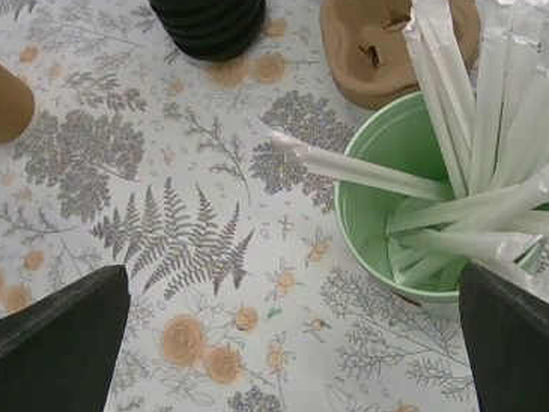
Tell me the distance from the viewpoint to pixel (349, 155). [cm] Roughly 30.3cm.
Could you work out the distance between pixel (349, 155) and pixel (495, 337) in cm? Close to 19.0cm.
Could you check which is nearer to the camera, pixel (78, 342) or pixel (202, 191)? Going with pixel (78, 342).
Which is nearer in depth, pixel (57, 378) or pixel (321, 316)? Closer: pixel (57, 378)
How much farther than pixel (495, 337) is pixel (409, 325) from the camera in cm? About 29.6cm further away.
